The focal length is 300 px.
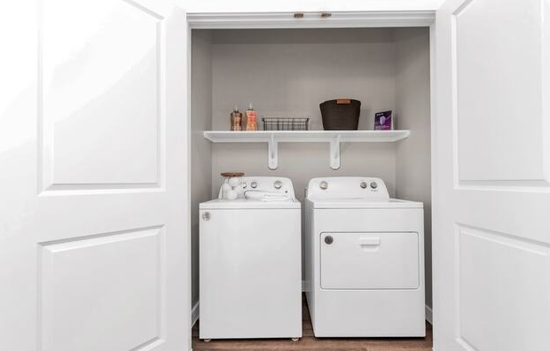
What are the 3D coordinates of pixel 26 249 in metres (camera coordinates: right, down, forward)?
(-0.79, 0.24, 0.97)

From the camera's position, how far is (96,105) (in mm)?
1132

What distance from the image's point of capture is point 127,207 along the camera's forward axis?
1202mm

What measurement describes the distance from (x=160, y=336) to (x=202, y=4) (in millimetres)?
1568

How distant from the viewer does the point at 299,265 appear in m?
1.70

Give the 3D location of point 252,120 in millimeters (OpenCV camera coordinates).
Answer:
(-165, -400, 2215)

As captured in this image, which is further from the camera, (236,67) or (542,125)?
(236,67)

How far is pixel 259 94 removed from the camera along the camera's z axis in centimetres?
243

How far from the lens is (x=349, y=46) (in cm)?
243

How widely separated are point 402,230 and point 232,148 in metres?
1.39

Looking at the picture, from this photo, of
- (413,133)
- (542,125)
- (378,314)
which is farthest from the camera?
(413,133)

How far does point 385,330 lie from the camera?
5.51ft

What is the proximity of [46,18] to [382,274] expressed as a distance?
1872mm

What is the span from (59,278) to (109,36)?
35.4 inches

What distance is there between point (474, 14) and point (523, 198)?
739 millimetres

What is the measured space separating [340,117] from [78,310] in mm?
1858

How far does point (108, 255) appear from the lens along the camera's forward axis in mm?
1158

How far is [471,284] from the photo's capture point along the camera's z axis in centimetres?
119

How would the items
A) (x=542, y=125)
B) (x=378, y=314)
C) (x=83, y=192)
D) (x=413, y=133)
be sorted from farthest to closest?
(x=413, y=133) > (x=378, y=314) > (x=83, y=192) > (x=542, y=125)

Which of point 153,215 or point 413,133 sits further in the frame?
point 413,133

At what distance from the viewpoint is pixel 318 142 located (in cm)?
241

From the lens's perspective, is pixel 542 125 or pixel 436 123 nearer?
pixel 542 125

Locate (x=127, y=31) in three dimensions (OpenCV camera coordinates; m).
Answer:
(-0.59, -0.57, 1.21)
